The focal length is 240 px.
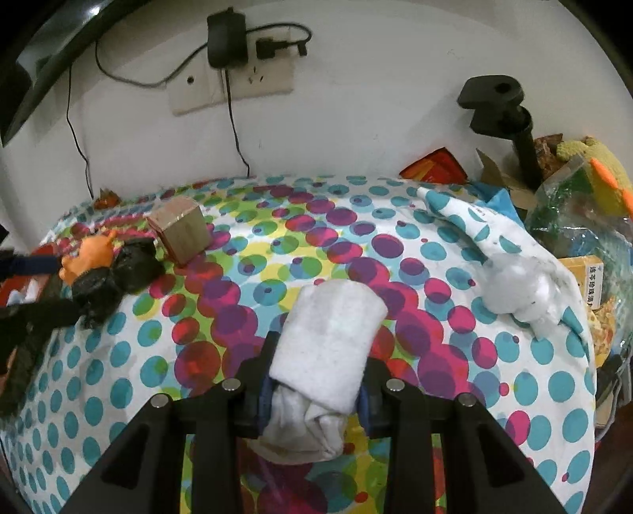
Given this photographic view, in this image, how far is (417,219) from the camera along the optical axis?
222 mm

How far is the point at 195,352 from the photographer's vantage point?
0.141 m

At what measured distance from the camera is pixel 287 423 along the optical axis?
78 millimetres

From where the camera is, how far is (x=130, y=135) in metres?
0.256

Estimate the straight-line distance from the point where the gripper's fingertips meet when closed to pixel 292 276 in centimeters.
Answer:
6.5

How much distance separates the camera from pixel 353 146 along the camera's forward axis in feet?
0.882

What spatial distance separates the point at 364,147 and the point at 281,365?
276 mm

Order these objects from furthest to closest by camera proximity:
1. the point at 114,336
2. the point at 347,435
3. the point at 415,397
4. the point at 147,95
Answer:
the point at 147,95 → the point at 114,336 → the point at 347,435 → the point at 415,397

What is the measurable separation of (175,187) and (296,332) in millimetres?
352

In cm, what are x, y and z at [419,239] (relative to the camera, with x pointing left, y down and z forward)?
(-9.6, -3.0, 20.1)

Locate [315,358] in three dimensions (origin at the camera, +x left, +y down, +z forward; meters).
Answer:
(-0.001, 0.029, 0.079)

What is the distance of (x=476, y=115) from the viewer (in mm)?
186

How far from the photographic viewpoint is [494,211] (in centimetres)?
17.1

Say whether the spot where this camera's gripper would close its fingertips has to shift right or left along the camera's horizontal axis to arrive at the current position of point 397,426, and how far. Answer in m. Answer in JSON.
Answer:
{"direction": "right", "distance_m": 0.024}

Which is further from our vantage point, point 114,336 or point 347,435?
point 114,336

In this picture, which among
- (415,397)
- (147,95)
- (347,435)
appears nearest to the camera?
(415,397)

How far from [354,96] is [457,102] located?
0.390 feet

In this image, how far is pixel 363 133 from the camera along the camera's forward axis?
0.254 meters

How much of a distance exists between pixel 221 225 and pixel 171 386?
168 millimetres

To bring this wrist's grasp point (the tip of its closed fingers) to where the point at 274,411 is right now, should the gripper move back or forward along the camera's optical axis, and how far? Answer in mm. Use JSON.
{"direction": "back", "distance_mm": 47}

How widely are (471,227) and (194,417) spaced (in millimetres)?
221

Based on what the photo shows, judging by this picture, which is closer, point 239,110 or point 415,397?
point 415,397

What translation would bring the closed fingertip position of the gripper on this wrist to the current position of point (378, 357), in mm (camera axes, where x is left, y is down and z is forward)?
(-38, 13, 3)

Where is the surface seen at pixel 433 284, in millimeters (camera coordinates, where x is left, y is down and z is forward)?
(-90, 8, 165)

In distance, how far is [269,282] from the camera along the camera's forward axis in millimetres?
179

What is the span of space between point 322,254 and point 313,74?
0.685ft

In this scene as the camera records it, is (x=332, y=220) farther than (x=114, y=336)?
Yes
